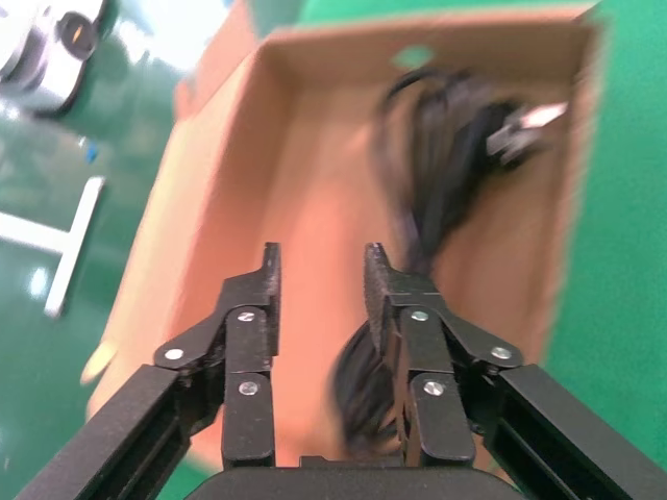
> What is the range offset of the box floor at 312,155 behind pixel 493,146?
Approximately 3.4 inches
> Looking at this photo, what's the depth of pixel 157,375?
Approximately 3.7 inches
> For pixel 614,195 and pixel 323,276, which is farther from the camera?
Pixel 323,276
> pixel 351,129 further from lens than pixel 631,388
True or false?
True
